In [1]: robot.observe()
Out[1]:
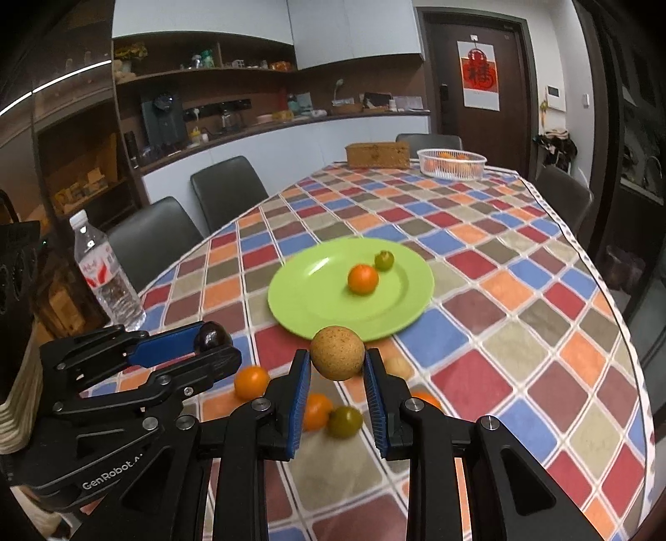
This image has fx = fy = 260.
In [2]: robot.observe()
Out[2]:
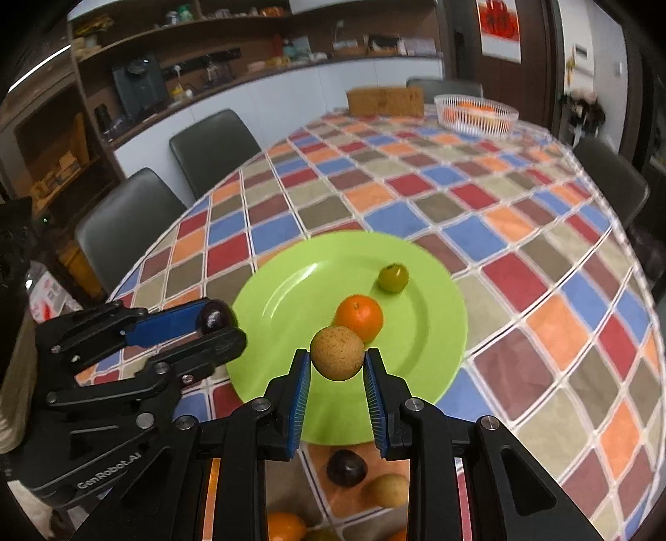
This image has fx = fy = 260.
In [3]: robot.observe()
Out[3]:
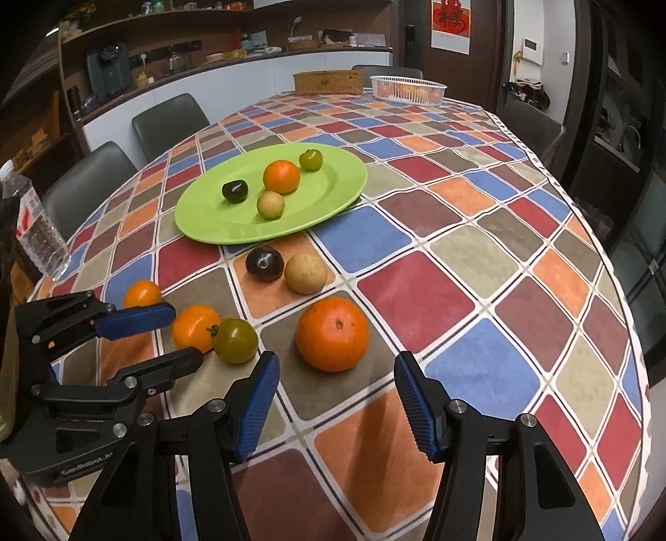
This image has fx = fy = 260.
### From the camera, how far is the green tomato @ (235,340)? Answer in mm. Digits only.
136

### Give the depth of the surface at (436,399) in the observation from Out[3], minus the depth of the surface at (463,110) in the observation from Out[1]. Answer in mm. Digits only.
-1590

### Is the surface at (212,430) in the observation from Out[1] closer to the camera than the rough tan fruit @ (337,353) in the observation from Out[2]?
yes

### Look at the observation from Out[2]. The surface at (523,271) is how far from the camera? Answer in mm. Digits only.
238

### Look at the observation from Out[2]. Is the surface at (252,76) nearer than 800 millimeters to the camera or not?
no

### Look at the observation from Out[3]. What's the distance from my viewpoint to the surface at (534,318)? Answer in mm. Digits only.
158

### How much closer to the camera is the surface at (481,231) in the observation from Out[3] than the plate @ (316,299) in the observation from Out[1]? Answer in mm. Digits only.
117

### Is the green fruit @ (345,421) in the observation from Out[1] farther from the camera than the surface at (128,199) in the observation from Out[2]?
no

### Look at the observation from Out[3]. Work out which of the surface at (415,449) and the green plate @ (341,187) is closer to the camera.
surface at (415,449)

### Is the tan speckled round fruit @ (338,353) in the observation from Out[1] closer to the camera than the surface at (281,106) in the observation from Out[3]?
yes

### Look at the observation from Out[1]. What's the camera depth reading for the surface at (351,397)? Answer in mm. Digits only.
225

